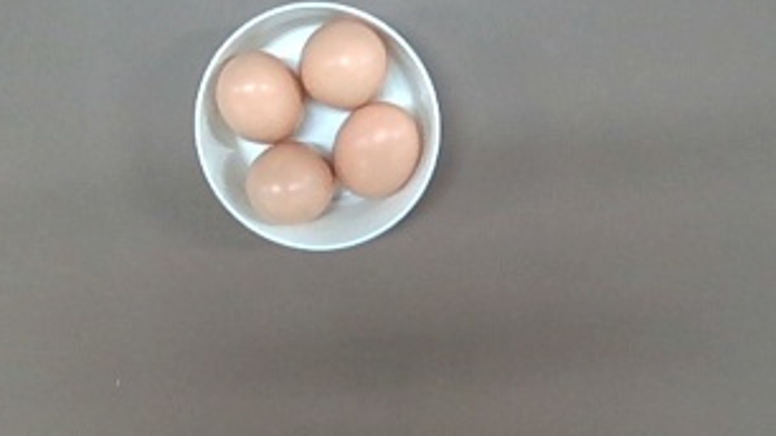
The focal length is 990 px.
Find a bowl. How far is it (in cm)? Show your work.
Pixel: (412, 74)
Endpoints: (318, 3), (318, 252)
Size in the image = 252 - 3 = 249 px
Actual size ≈ 12.1 cm
Depth = focal length · actual size / size in the image = 990 · 12.1 / 249 = 48.1 cm
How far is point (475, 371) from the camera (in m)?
0.562
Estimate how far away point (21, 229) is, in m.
0.546
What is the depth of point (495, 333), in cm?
55.3
